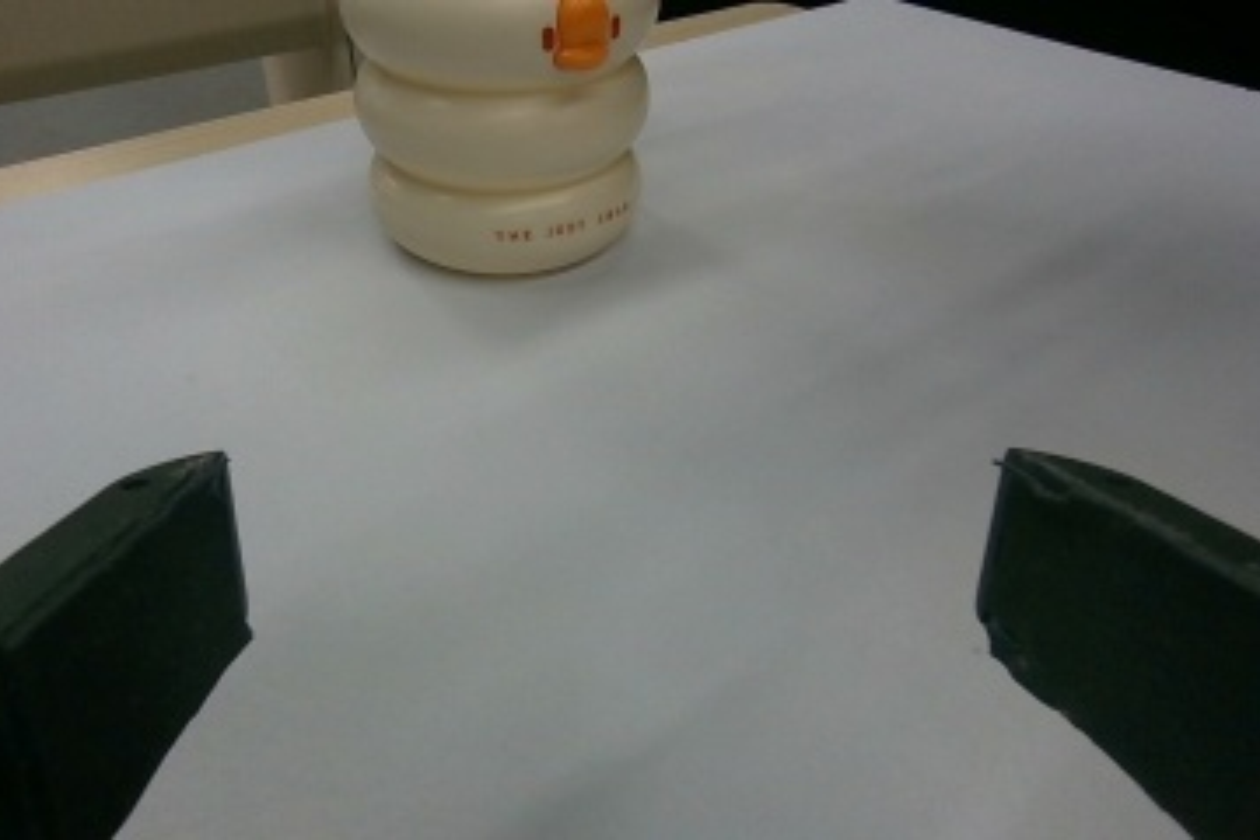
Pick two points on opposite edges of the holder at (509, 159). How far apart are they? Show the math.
Real size ≈ 9.0 cm
Edges: (369, 138), (635, 138)
Apparent size = 635 − 369 = 266 px
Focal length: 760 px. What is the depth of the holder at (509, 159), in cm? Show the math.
Depth = focal length × real size ÷ apparent size = 760 × 9.0 ÷ 266 = 25.7 cm
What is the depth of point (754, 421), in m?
0.225
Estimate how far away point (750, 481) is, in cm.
20.7
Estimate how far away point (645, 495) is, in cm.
20.3
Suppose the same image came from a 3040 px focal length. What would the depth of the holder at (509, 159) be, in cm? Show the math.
Depth = focal length × real size ÷ apparent size = 3040 × 9.0 ÷ 266 = 102.9 cm
